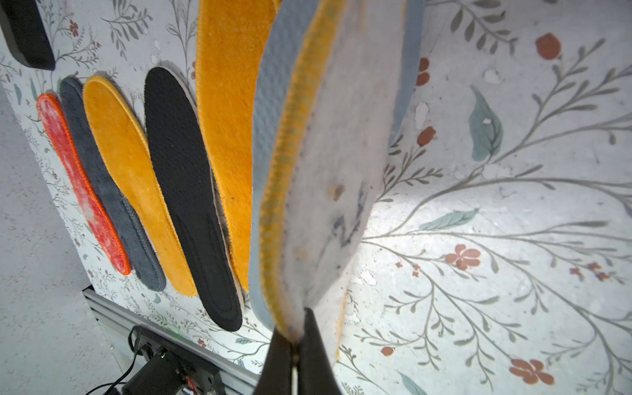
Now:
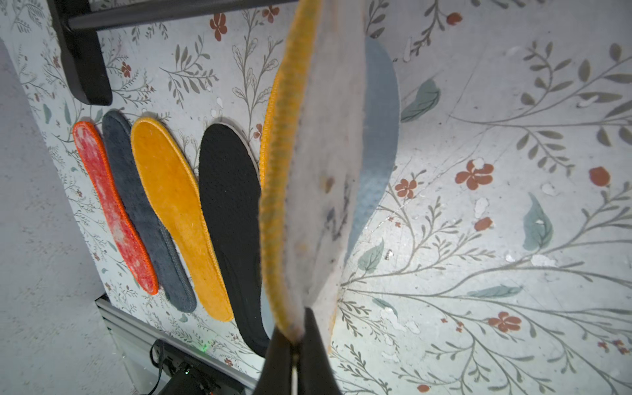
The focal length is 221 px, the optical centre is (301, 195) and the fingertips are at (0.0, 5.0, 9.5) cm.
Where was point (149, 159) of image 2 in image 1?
[101, 121]
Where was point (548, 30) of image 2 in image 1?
out of view
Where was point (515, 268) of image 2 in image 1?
[466, 186]
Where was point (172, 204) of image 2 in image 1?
[128, 169]
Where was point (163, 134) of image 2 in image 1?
[111, 91]
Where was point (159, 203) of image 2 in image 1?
[116, 170]
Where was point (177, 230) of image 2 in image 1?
[135, 198]
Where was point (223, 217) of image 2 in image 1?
[174, 176]
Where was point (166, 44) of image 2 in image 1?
out of view
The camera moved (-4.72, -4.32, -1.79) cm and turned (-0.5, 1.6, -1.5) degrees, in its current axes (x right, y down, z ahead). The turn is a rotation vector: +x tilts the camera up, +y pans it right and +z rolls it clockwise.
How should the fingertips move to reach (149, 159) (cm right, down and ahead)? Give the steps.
In image 1: (101, 121)
Lens distortion: small
Corrected for the turn = (101, 121) rotated by (0.5, -1.6, 1.5) degrees = (91, 111)
Parallax in x = 91 - 149 = -58 px
Pixels from centre = 91 - 301 = -210 px
Depth = (focal length * move right - pixels from centre * move ahead) / parallax = (221 * (-4.72) - (-210) * (-1.79)) / (-58) = (-1043.12 - 375.9) / (-58) = -1419.02 / (-58) = 24.5 cm
Right of the camera ~ -16.7 cm
Down from the camera ~ -3.8 cm
Offset = (right, down, depth) - fingertips = (-16.7, -3.8, 24.5) - (0.0, 5.0, 9.5) = (-16.7, -8.8, 15.0) cm
Between the fingers? no
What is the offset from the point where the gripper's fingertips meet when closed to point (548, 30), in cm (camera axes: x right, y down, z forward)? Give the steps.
In image 1: out of view, so can't triangulate
Depth by eye ~ 9.8 cm
Right of the camera ~ 10.9 cm
Down from the camera ~ -6.8 cm
Offset = (right, down, depth) - fingertips = (10.9, -6.8, 9.8) - (0.0, 5.0, 9.5) = (10.9, -11.8, 0.3) cm
Between the fingers? no
